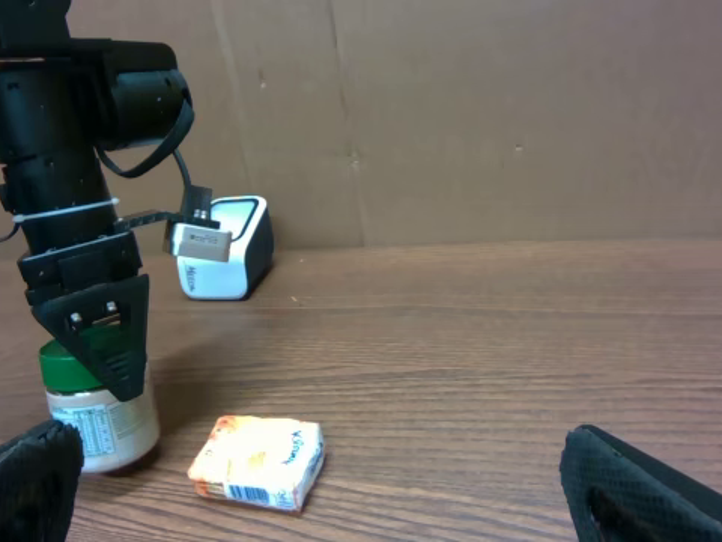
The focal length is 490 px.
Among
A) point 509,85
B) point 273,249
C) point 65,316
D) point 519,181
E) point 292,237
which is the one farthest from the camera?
point 292,237

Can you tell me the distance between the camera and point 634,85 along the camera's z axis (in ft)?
1.680

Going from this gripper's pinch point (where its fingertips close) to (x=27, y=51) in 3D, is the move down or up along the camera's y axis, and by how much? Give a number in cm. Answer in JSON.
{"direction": "up", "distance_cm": 15.2}

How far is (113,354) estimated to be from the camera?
0.958 feet

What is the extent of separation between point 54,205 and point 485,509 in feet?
1.014

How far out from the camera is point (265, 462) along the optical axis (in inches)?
11.96

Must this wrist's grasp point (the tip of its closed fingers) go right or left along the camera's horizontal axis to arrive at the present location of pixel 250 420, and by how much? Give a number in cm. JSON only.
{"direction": "left", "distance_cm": 7.1}

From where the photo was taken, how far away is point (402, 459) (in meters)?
0.328

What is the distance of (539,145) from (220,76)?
394mm

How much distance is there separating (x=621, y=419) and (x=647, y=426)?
0.015 meters

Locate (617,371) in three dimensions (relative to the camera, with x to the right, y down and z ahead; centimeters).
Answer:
(19.5, 7.6, 38.3)

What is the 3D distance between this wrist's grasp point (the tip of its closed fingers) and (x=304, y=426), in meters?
0.243

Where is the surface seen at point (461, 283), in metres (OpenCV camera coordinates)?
(0.107, 0.014, 0.535)

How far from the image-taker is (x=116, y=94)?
29.3 cm

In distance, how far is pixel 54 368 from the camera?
11.36 inches

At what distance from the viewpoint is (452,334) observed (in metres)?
0.452

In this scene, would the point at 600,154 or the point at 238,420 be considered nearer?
the point at 238,420

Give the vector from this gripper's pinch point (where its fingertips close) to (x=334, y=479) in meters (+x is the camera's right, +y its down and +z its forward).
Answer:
(-0.012, 0.102, 0.224)

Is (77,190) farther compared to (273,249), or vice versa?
(273,249)

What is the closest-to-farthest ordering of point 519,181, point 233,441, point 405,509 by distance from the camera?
point 405,509 < point 233,441 < point 519,181

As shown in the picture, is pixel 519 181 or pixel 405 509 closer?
pixel 405 509

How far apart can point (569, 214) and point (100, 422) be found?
52.5cm

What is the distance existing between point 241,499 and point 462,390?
0.181m

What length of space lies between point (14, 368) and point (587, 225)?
2.151 ft

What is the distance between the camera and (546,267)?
544 mm

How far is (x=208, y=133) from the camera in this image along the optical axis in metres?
0.641

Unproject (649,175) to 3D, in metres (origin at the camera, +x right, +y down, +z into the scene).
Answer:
(0.313, -0.104, 0.548)
